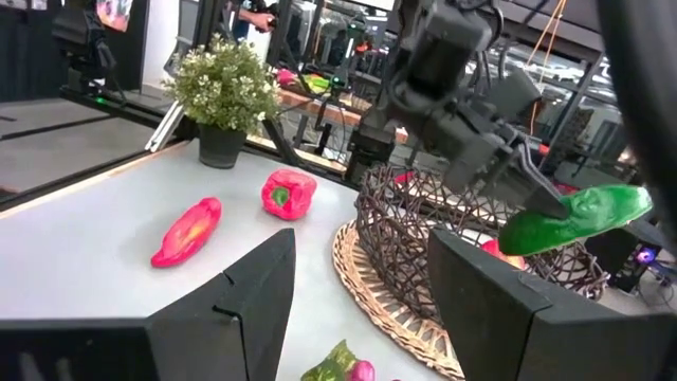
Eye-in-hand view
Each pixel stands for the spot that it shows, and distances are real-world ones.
- How much is the distance from the spot at pixel (x=653, y=229) to the spot at pixel (x=89, y=258)?
- 379.3 centimeters.
- From where this photo was taken, how far away is the spot at pixel (x=353, y=159)?
- 70.5 centimeters.
- I need to know: is the spot at pixel (x=279, y=259) over 5 centimeters from the camera?
- Yes.
